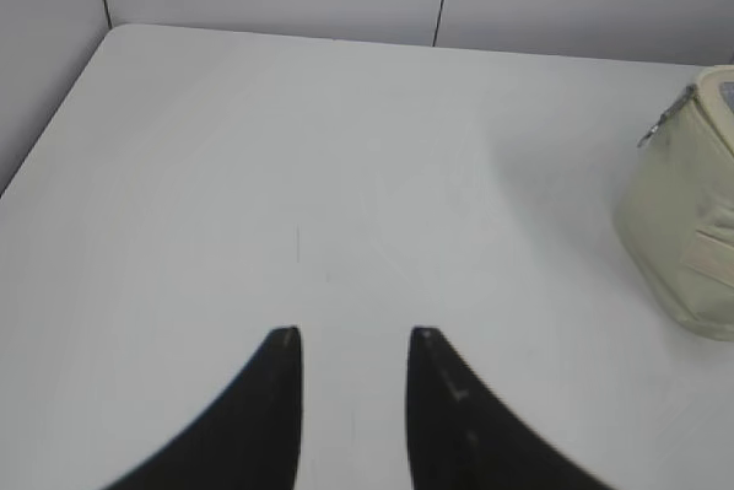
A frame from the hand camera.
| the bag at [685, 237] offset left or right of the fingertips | Right by 223 millimeters |
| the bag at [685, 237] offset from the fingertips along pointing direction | 271 millimeters |
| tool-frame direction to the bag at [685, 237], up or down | Down |
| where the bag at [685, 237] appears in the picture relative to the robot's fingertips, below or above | Above |
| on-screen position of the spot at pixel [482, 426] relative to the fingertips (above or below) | Below |
